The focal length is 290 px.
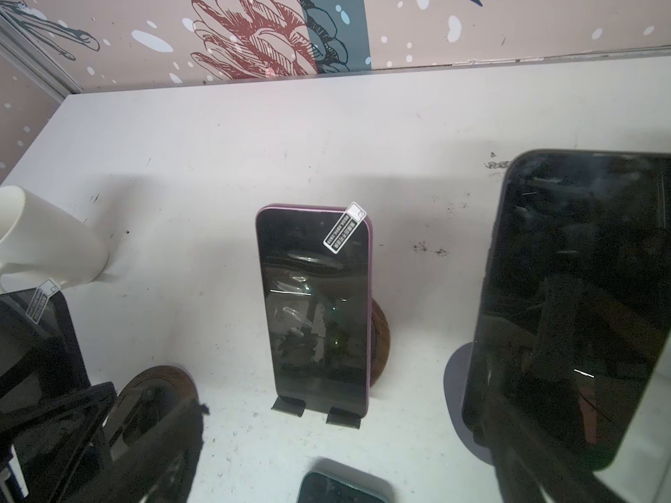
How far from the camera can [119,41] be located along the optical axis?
506mm

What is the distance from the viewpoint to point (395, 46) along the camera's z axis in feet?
1.307

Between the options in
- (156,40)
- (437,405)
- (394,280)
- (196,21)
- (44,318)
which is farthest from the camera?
(156,40)

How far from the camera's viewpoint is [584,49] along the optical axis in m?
0.342

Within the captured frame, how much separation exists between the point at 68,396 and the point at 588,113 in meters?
0.492

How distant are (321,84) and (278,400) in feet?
1.249

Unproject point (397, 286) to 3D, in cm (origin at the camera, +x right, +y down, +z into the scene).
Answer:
(5.9, 3.1, 27.3)

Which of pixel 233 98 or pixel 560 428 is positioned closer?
pixel 560 428

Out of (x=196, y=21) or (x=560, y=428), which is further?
(x=196, y=21)

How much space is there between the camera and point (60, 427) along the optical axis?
17.8cm

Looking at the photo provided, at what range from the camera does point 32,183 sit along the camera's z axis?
492 mm

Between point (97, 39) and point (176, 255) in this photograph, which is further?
point (97, 39)

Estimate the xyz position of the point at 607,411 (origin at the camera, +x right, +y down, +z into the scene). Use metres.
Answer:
(0.128, 0.070, 0.132)

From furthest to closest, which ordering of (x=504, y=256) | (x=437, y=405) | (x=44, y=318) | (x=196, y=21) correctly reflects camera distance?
(x=196, y=21), (x=437, y=405), (x=44, y=318), (x=504, y=256)

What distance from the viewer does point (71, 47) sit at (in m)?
0.542

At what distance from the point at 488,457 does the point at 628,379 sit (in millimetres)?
121

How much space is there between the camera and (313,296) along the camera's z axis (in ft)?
0.598

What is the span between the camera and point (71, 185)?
463 millimetres

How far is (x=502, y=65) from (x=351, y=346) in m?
0.380

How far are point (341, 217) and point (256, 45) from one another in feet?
1.393

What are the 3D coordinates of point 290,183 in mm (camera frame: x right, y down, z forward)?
(-54, -78, 355)

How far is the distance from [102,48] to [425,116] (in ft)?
1.913

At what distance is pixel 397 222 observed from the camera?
0.979ft
